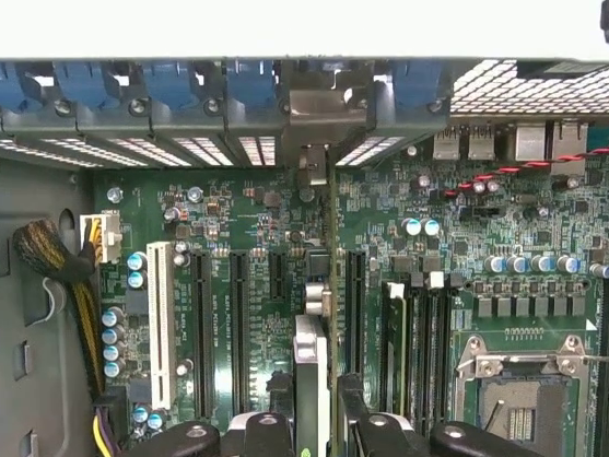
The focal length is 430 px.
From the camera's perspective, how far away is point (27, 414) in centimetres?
17.0

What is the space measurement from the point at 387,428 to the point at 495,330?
160 millimetres

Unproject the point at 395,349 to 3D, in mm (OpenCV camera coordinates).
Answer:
(48, 63, 225)

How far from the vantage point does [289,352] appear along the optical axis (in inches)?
9.12

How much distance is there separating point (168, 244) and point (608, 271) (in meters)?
0.235

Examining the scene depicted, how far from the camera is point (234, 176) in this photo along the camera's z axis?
0.228 metres

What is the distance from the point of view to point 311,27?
0.078 meters

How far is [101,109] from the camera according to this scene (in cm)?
11.5

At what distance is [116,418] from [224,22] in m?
0.208

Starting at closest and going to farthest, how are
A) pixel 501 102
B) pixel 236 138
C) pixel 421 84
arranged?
pixel 421 84 → pixel 236 138 → pixel 501 102

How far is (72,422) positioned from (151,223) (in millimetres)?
107

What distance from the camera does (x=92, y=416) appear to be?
0.225m

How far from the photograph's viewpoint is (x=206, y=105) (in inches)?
4.62

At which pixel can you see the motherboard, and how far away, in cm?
(230,213), 22.8 cm

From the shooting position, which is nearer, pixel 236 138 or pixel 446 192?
pixel 236 138

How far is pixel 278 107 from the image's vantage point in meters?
0.120

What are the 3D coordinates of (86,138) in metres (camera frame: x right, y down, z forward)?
(-0.066, -0.027, 0.128)

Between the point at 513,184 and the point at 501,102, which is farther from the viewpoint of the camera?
the point at 513,184

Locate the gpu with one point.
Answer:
(309, 377)
